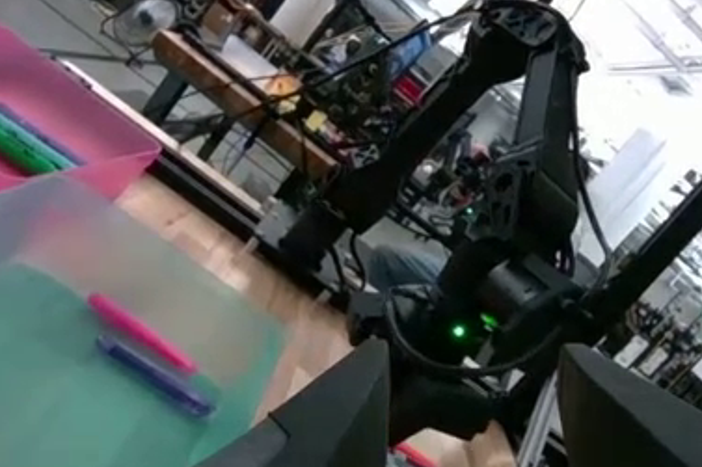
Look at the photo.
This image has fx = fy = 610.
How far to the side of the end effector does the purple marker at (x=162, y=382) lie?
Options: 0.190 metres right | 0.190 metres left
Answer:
0.190 metres left
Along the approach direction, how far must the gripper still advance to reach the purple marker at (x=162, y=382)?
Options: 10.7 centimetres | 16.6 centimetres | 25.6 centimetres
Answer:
25.6 centimetres
